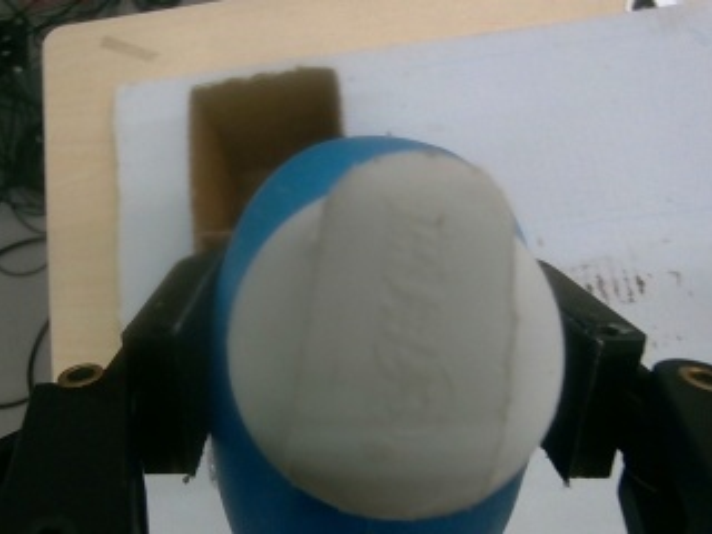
Operator: Going by depth from the camera, is the bottle at (386,357) the nearer one relative to the carton at (263,143)?
[a] Yes [b] No
Robot: a
Operator: What's the range from the camera to the surface at (212,192)?
[a] 22 cm [b] 34 cm
Robot: b
Operator: What's the depth of the surface at (670,119) in this frame?
[a] 23 cm [b] 33 cm [c] 70 cm [d] 48 cm
Robot: d
Operator: Would you say the surface at (581,183) is behind the surface at (421,379), depth-wise, from the camera's view?
[a] Yes [b] No
Robot: a
Operator: How far does the camera sit from the surface at (486,352)?
[a] 27 cm [b] 6 cm [c] 13 cm
Robot: b
Operator: the depth at the surface at (5,176)?
[a] 113 cm [b] 66 cm
Robot: a
Operator: Would you say the surface at (472,154) lies more than 20 cm from where the camera is?
[a] No [b] Yes
Robot: b
